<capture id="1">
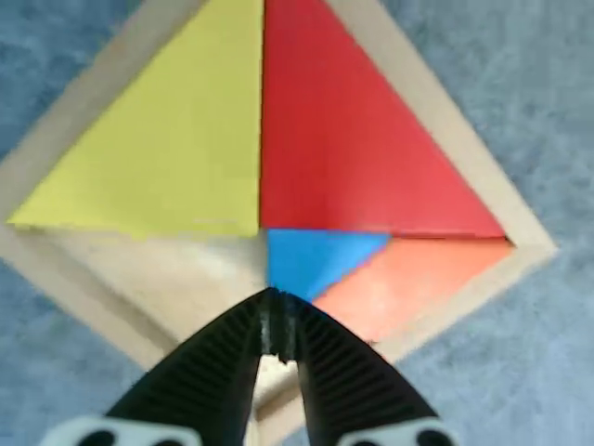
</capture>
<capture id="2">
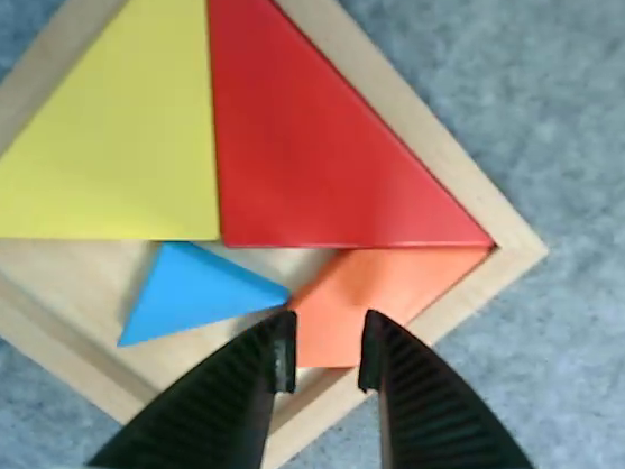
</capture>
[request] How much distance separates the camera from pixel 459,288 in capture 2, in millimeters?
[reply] 131 millimetres
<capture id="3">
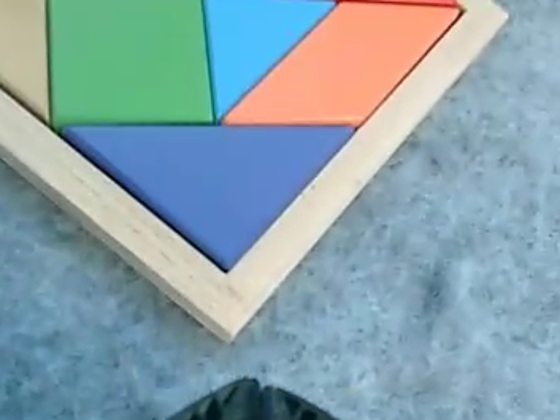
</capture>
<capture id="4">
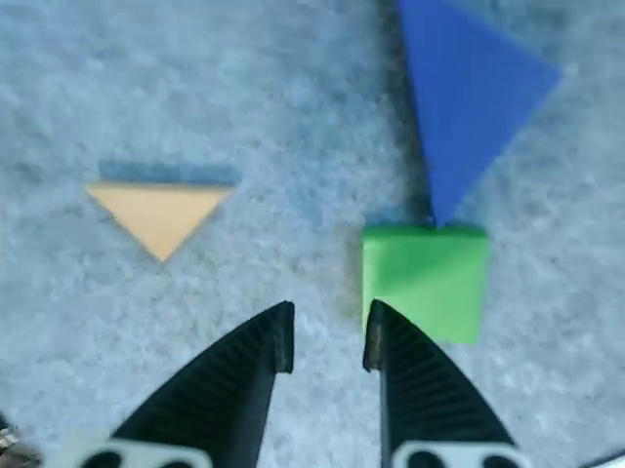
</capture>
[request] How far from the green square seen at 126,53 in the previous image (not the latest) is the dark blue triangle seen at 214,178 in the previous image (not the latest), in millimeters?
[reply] 36 millimetres
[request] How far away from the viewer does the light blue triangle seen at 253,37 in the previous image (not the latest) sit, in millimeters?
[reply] 179 millimetres
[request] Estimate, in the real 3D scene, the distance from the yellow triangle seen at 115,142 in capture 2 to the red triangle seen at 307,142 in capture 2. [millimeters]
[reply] 45 millimetres
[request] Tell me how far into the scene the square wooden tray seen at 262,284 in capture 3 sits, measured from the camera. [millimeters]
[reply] 156 millimetres
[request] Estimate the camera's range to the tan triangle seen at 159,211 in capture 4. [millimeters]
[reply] 134 millimetres
